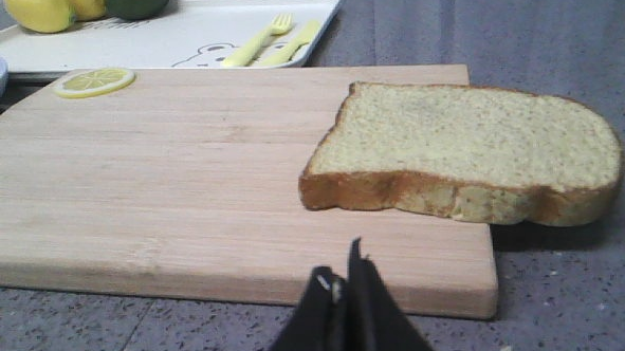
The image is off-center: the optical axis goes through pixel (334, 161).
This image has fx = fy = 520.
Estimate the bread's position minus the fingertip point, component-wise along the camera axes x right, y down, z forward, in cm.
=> (6.5, -3.5, 12.8)
